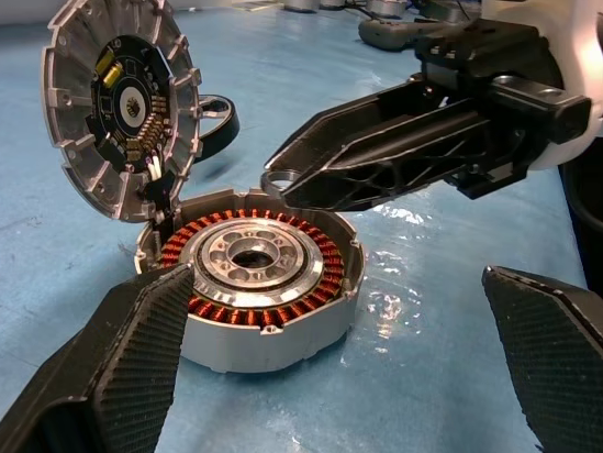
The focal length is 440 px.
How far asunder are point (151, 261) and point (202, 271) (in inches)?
0.87

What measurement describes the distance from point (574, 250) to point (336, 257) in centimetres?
17.2

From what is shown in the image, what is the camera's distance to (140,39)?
0.164 meters

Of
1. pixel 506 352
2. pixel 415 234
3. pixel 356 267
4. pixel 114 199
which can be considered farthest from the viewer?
pixel 415 234

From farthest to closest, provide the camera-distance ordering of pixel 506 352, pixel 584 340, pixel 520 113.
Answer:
pixel 520 113 → pixel 506 352 → pixel 584 340

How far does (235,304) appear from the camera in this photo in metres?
0.156

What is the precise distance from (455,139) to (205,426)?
0.123m

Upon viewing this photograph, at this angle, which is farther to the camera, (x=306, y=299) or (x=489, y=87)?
(x=306, y=299)

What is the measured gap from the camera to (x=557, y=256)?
256mm

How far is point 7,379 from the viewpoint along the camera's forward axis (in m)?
0.147

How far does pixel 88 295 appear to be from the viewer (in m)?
0.184

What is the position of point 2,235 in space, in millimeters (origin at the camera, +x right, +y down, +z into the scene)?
(-146, 5, 210)

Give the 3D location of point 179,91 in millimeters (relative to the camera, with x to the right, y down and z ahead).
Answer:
(-54, -60, 193)

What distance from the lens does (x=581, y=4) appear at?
133 mm

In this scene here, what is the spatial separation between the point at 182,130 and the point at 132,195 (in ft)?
0.152

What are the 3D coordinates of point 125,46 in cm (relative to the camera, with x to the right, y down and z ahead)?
(-6.5, -6.6, 16.0)

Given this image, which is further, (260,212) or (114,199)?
(260,212)

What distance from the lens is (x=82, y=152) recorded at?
14.1 centimetres

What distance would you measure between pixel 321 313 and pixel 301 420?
0.125ft

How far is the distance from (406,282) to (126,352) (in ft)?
0.566

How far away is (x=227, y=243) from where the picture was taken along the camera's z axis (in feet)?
0.599

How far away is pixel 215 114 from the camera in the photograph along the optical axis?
285 millimetres
